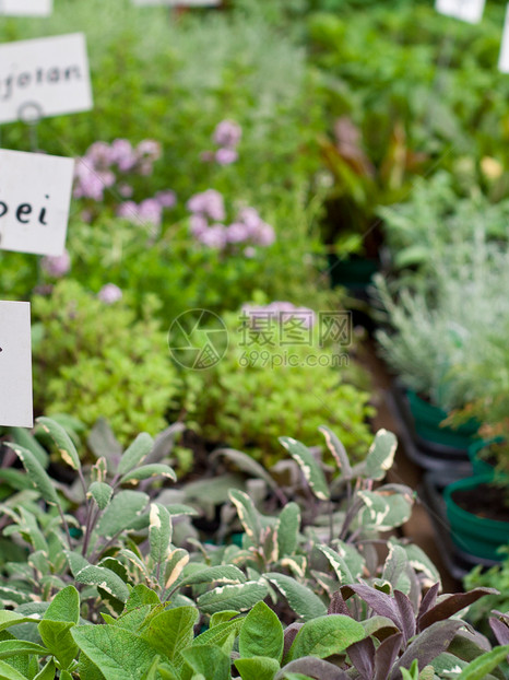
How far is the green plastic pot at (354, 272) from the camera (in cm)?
305.5
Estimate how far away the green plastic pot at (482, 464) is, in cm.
199.7
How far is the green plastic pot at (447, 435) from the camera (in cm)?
223.4
